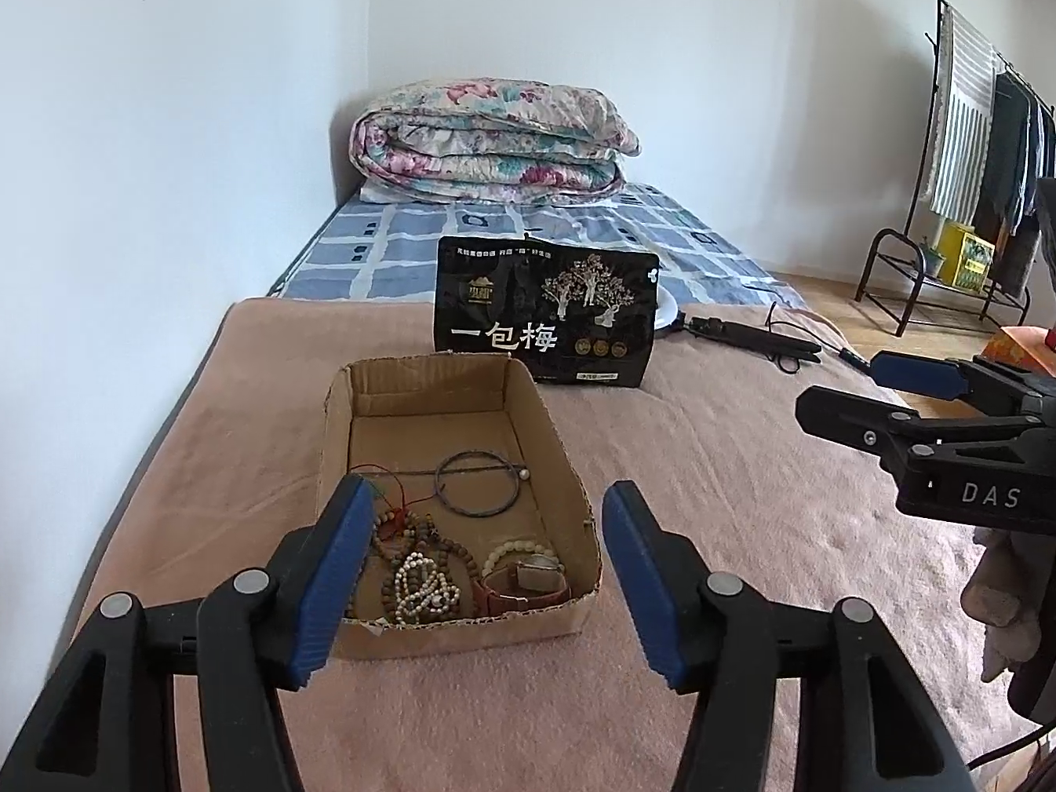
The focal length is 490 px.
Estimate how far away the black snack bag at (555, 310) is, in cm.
51.7
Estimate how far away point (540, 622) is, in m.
0.250
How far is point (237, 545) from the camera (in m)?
0.321
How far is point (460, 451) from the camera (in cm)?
42.6
